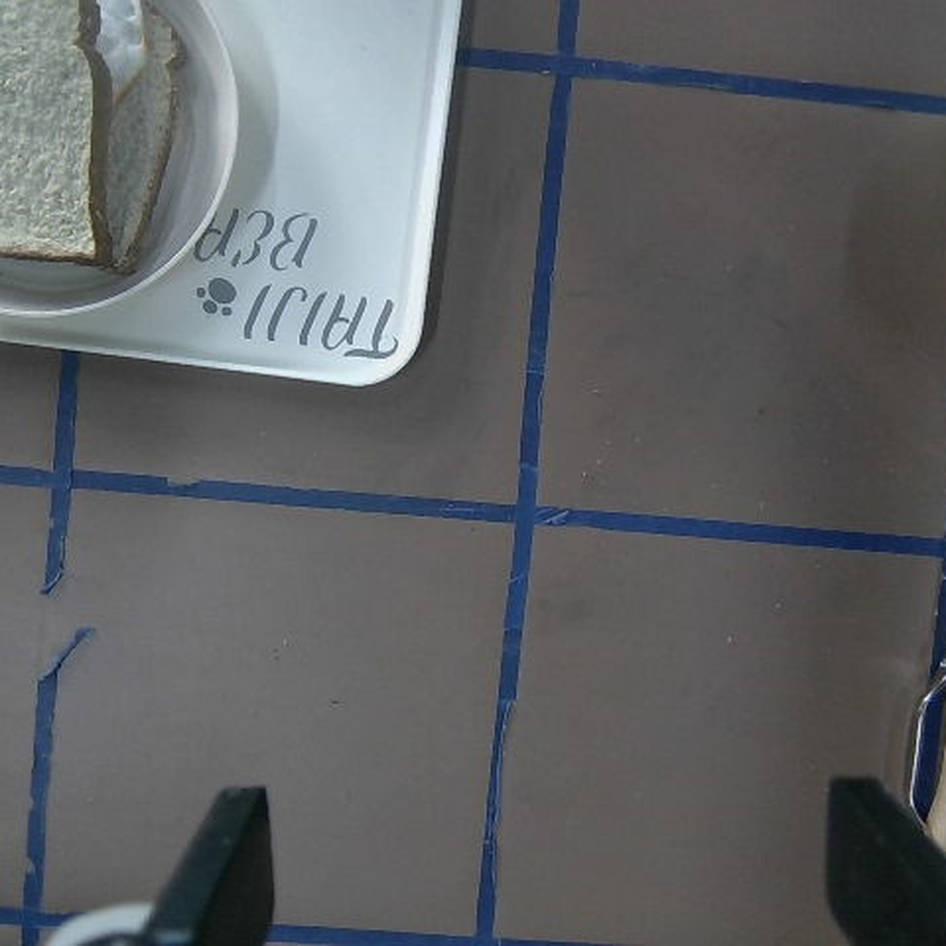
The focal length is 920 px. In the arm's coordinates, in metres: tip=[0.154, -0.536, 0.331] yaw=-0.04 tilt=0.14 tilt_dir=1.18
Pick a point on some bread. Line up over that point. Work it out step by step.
Bread: at (0, 79)
Where the gripper would land: (472, 591)
Gap right in the picture ≈ -0.221 m
Gap up in the picture ≈ 0.254 m
Picture right, in the arm's axes = (cos(yaw), sin(yaw)) = (cos(-0.04), sin(-0.04)) = (0.999, -0.040)
Picture up, in the arm's axes = (-sin(yaw), cos(yaw)) = (0.040, 0.999)
Move = gap right × picture right + gap up × picture up = -0.221 × (0.999, -0.040) + 0.254 × (0.040, 0.999) = (-0.211, 0.263) m
New position = tip + move = (0.154, -0.536) + (-0.211, 0.263) = (-0.057, -0.273) m
Length of the move = √((-0.211)² + 0.263²) = 0.337 m
Lined up before the move (within 0.02 m)? 0.337 ≥ 0.02, so no
